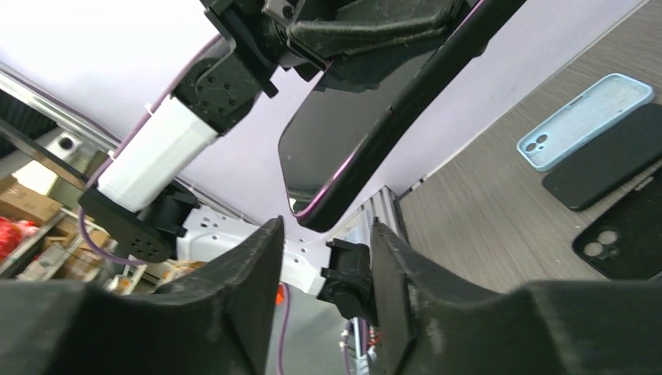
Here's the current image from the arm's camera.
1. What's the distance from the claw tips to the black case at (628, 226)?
14.1 inches away.
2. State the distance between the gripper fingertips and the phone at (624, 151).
It's 16.2 inches.
